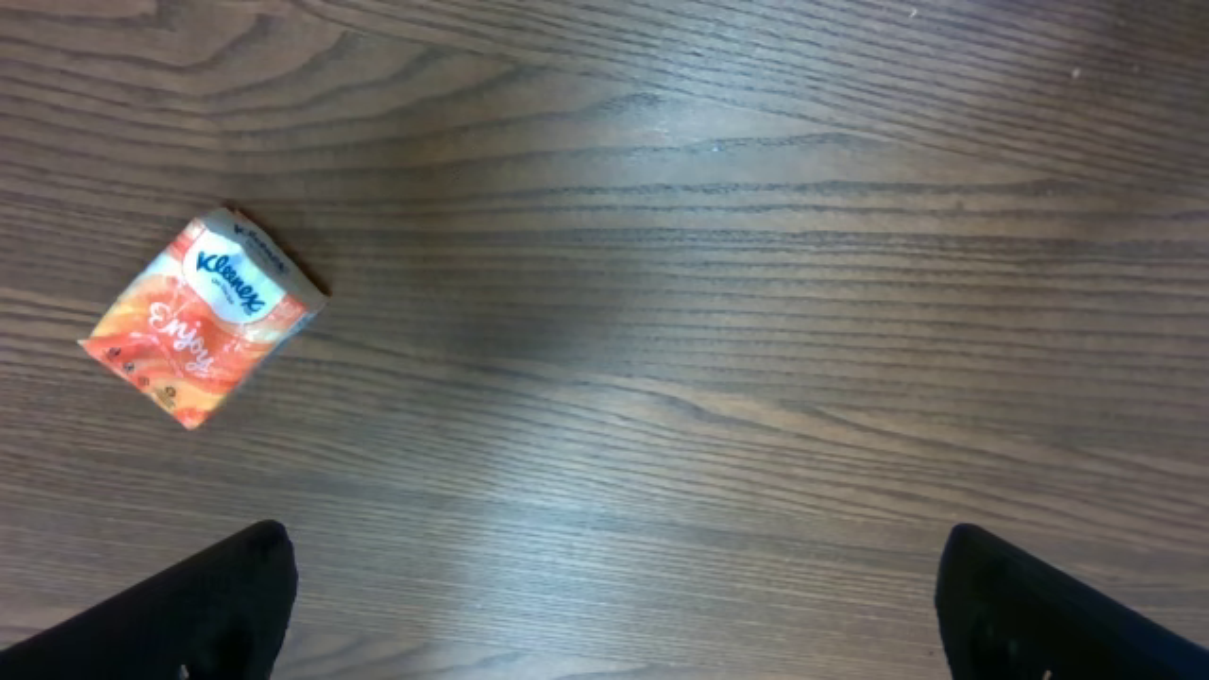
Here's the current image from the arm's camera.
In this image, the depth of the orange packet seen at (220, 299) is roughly 23.0 cm.
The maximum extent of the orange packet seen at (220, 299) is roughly 7.8 cm.
